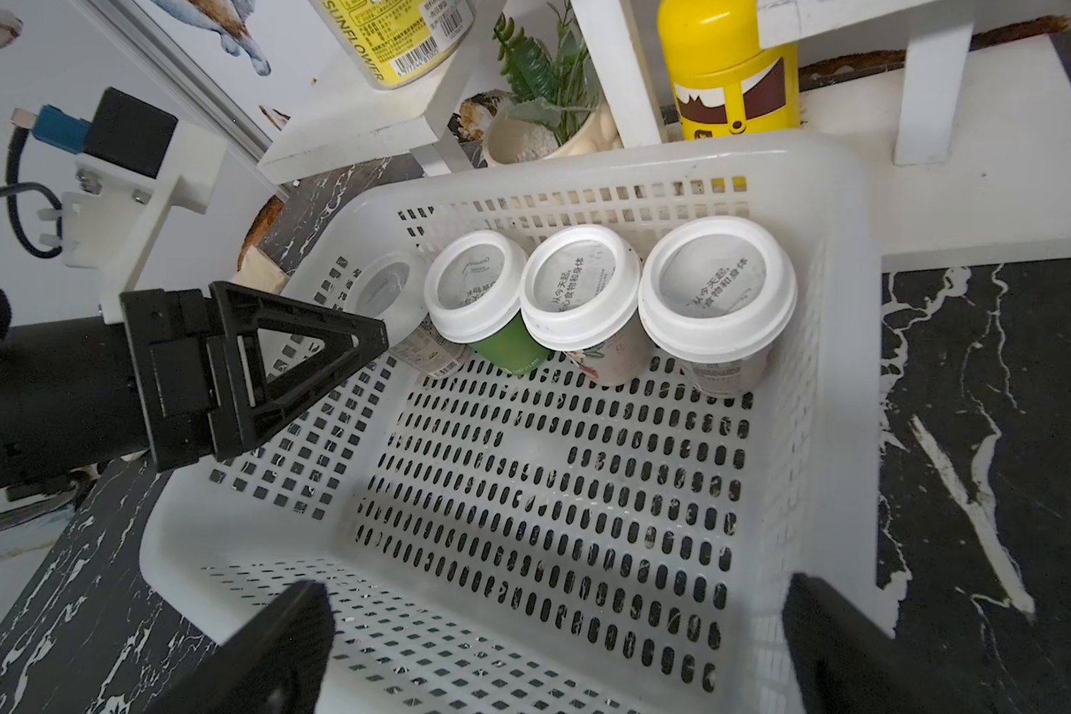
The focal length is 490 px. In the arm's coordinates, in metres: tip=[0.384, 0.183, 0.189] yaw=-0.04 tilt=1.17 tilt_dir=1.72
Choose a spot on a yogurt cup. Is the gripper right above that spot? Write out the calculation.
Yogurt cup: pixel (717, 291)
Where the gripper would land: (713, 677)
Offset right in the picture ≈ 0.040 m
Offset up in the picture ≈ 0.140 m
Picture right, in the arm's axes = (cos(yaw), sin(yaw)) = (cos(-0.04), sin(-0.04)) = (0.999, -0.040)
Picture up, in the arm's axes = (-sin(yaw), cos(yaw)) = (0.040, 0.999)
Move = offset right × picture right + offset up × picture up = 0.040 × (0.999, -0.040) + 0.140 × (0.040, 0.999) = (0.046, 0.138) m
Target = tip + move = (0.384, 0.183) + (0.046, 0.138) = (0.430, 0.321) m
Distance to move = √(0.046² + 0.138²) = 0.145 m
Lined up (within 0.02 m)? 0.145 ≥ 0.02, so no
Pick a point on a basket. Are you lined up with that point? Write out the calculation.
Basket: pixel (557, 539)
Where the gripper would land: (713, 677)
Offset right in the picture ≈ -0.075 m
Offset up in the picture ≈ 0.062 m
Picture right, in the arm's axes = (cos(yaw), sin(yaw)) = (cos(-0.04), sin(-0.04)) = (0.999, -0.040)
Picture up, in the arm's axes = (-sin(yaw), cos(yaw)) = (0.040, 0.999)
Move = offset right × picture right + offset up × picture up = -0.075 × (0.999, -0.040) + 0.062 × (0.040, 0.999) = (-0.072, 0.065) m
Target = tip + move = (0.384, 0.183) + (-0.072, 0.065) = (0.312, 0.248) m
Distance to move = √((-0.072)² + 0.065²) = 0.097 m
Lined up (within 0.02 m)? 0.097 ≥ 0.02, so no
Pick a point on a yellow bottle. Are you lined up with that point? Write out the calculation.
Yellow bottle: pixel (731, 77)
Where the gripper would land: (713, 677)
Offset right in the picture ≈ 0.075 m
Offset up in the picture ≈ 0.251 m
Picture right, in the arm's axes = (cos(yaw), sin(yaw)) = (cos(-0.04), sin(-0.04)) = (0.999, -0.040)
Picture up, in the arm's axes = (-sin(yaw), cos(yaw)) = (0.040, 0.999)
Move = offset right × picture right + offset up × picture up = 0.075 × (0.999, -0.040) + 0.251 × (0.040, 0.999) = (0.085, 0.248) m
Target = tip + move = (0.384, 0.183) + (0.085, 0.248) = (0.469, 0.431) m
Distance to move = √(0.085² + 0.248²) = 0.262 m
Lined up (within 0.02 m)? 0.262 ≥ 0.02, so no
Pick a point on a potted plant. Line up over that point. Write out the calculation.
Potted plant: pixel (557, 119)
Where the gripper would land: (713, 677)
Offset right in the picture ≈ -0.031 m
Offset up in the picture ≈ 0.286 m
Picture right, in the arm's axes = (cos(yaw), sin(yaw)) = (cos(-0.04), sin(-0.04)) = (0.999, -0.040)
Picture up, in the arm's axes = (-sin(yaw), cos(yaw)) = (0.040, 0.999)
Move = offset right × picture right + offset up × picture up = -0.031 × (0.999, -0.040) + 0.286 × (0.040, 0.999) = (-0.020, 0.287) m
Target = tip + move = (0.384, 0.183) + (-0.020, 0.287) = (0.364, 0.470) m
Distance to move = √((-0.020)² + 0.287²) = 0.288 m
Lined up already (within 0.02 m)? 0.288 ≥ 0.02, so no
